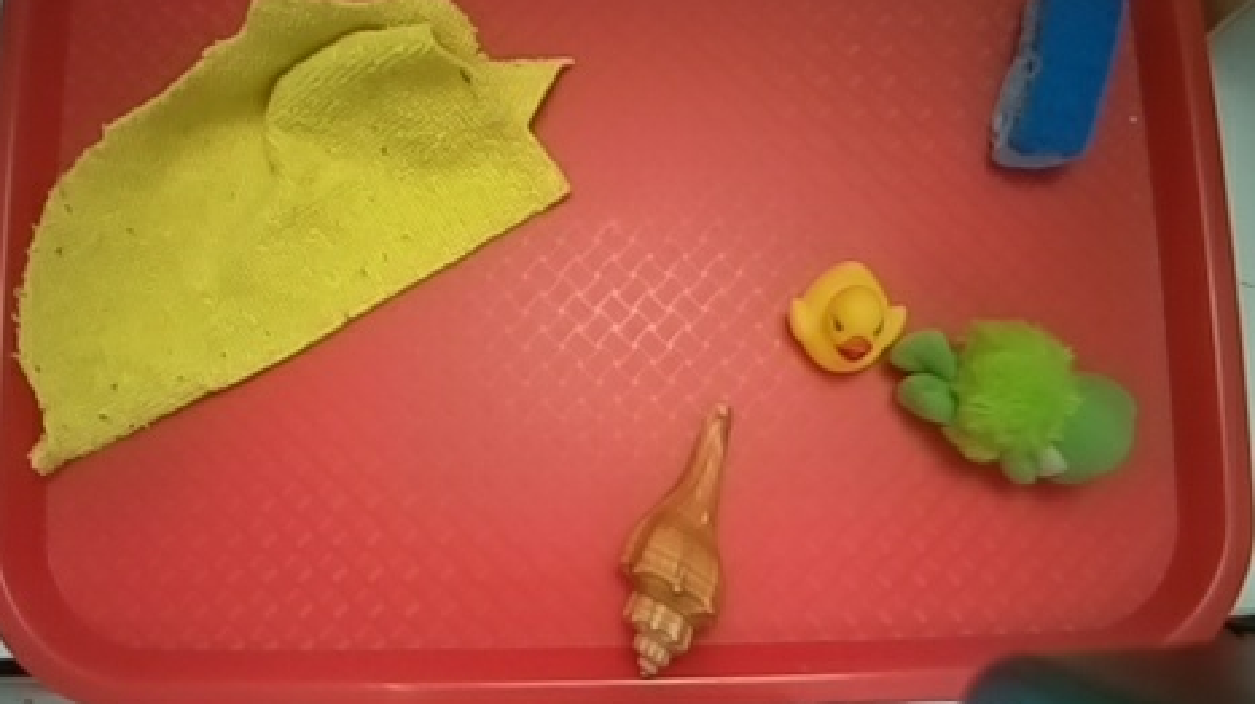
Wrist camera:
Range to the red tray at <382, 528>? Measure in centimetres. About 28.0 cm.
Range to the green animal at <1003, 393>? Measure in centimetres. About 25.7 cm.
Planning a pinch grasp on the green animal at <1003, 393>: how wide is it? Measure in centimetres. 4.3 cm or so.
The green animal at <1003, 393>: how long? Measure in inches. About 2.8 in, I think.
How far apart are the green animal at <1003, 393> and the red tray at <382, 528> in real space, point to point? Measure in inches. ~7.6 in
